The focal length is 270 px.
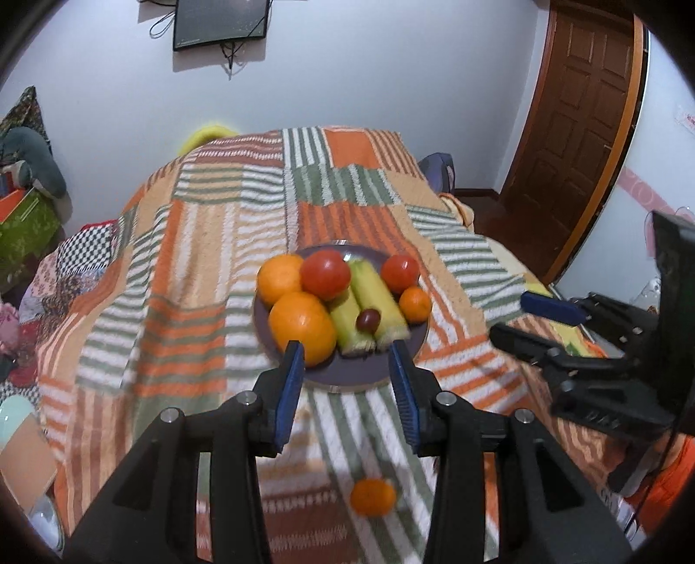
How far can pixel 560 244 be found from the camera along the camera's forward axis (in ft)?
4.858

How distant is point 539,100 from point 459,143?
0.830 metres

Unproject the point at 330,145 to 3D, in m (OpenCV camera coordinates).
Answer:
(-0.041, -0.308, 0.557)

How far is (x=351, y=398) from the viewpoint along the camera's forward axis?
228mm

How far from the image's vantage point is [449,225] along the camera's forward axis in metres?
0.489

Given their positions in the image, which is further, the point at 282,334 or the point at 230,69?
the point at 230,69

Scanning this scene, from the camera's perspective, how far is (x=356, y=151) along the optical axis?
56.5 centimetres

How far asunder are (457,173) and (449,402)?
2027 mm

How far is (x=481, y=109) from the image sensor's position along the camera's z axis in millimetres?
1384

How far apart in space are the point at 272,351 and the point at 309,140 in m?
0.497

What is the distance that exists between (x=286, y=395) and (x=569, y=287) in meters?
1.479

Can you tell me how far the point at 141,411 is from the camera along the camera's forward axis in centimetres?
18.0

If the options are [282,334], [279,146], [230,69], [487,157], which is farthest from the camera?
[487,157]

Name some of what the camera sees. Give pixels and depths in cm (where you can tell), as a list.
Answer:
- wooden door (582, 113)
- dark round plate (348, 373): 24.2 cm
- small mandarin (415, 305): 26.7 cm
- dark red date (368, 320): 24.3 cm
- loose mandarin (374, 497): 14.6 cm

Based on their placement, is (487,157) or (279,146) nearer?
(279,146)

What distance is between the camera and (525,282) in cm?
35.9

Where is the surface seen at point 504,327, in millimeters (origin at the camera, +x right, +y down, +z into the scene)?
(99, 30, 146)

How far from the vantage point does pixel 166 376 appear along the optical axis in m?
0.214
